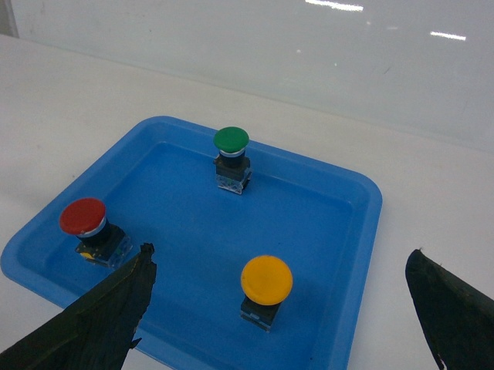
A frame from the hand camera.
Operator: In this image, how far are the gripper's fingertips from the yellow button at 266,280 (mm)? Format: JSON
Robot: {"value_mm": 136}
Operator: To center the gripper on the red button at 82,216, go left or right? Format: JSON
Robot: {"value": "left"}
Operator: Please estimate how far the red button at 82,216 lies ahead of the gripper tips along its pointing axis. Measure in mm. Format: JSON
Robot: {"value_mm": 142}
